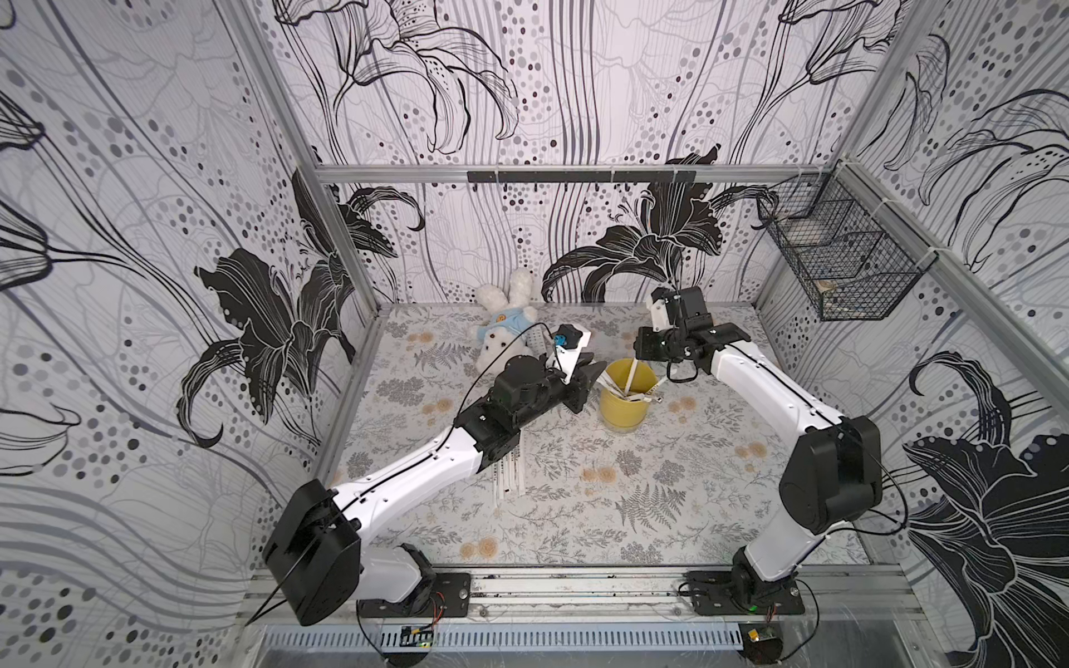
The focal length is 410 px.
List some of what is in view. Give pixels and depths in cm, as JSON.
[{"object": "grey slotted cable duct", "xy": [696, 639], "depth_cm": 71.2}, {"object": "black wire basket", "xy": [844, 246], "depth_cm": 91.0}]
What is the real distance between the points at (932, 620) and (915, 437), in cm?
31.7
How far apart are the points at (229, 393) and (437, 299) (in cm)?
63.4
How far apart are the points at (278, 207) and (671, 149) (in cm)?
85.5
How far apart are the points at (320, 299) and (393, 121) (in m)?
0.46
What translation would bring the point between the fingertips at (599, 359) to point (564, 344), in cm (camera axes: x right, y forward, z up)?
-6.8, -11.8, 2.9
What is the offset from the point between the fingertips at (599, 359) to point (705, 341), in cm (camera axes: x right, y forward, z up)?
14.9, -10.6, 3.3
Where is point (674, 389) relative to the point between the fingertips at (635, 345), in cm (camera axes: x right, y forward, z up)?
13.1, 14.0, -11.4
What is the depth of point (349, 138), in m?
0.89
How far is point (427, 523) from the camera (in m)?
0.84
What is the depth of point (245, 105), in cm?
74.4
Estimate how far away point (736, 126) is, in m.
0.88
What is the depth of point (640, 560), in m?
0.79
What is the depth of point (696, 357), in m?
0.64
